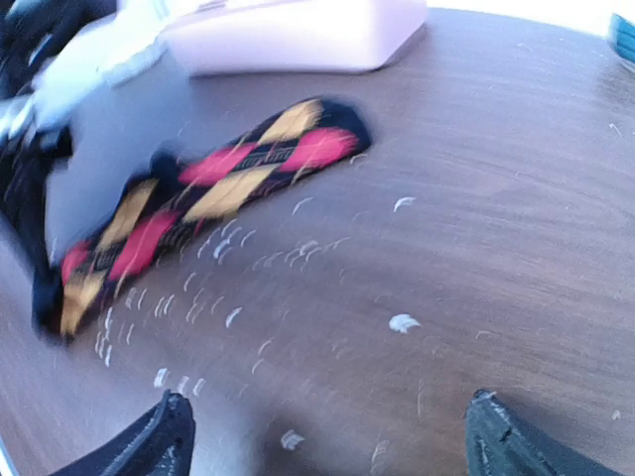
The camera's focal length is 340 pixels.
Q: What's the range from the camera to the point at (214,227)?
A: 18.9 centimeters
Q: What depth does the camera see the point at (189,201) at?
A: 19.8 centimeters
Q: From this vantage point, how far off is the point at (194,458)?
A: 10.7 centimeters
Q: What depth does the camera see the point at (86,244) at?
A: 19.2 centimeters
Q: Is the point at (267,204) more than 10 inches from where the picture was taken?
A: no
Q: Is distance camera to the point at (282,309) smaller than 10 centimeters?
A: no
